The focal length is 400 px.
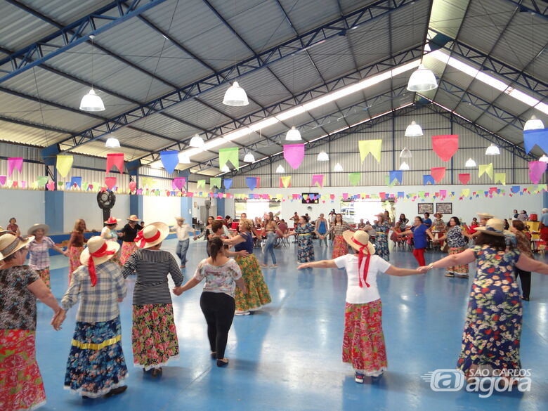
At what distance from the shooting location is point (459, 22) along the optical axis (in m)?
12.2

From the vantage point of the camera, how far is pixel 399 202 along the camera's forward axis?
22406 millimetres

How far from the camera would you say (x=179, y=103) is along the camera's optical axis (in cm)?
1313

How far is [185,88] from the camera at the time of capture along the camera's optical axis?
12.4m

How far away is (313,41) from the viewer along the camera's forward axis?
11.3 m

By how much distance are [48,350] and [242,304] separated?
2.35m

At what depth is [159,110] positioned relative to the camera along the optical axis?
12.6 meters

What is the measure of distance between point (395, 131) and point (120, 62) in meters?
16.9

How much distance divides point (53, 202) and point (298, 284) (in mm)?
10684

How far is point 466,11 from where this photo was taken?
37.0 feet

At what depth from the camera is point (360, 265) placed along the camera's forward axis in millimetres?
3371

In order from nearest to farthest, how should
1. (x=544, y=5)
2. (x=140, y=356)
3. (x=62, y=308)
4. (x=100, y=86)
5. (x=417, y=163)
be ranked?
(x=62, y=308)
(x=140, y=356)
(x=544, y=5)
(x=100, y=86)
(x=417, y=163)

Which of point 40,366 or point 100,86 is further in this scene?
point 100,86

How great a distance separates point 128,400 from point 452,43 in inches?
582

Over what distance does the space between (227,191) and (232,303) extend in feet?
74.3

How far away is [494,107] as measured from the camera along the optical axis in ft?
56.9

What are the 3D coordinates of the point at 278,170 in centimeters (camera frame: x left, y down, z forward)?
(-23, -173, 1975)

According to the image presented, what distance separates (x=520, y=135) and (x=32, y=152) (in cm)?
2089

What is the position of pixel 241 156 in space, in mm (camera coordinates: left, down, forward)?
(1846, -2779, 22609)

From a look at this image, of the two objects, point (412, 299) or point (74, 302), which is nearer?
point (74, 302)

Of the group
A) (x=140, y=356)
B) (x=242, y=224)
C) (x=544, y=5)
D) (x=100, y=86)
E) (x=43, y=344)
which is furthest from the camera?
(x=100, y=86)

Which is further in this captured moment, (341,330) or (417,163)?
(417,163)

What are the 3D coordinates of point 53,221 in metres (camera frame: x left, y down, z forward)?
(7.83, 0.57, 14.23)
